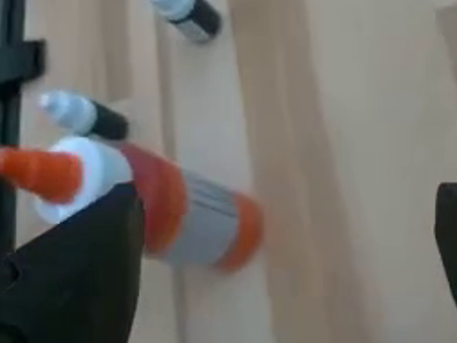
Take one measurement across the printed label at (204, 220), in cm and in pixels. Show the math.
Real size ≈ 2.9 cm
Endpoints: (194, 263), (214, 184)
Apparent size = √((214 − 194)² + (263 − 184)²) = 81 px
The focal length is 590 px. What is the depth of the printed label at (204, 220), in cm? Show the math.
Distance from the camera = focal length × real size ÷ apparent size = 590 × 2.9 ÷ 81 = 21.1 cm
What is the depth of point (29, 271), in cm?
7.1
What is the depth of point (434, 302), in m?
0.198
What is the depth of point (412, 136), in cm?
22.1
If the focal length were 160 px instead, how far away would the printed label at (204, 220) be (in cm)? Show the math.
Distance from the camera = focal length × real size ÷ apparent size = 160 × 2.9 ÷ 81 = 5.7 cm
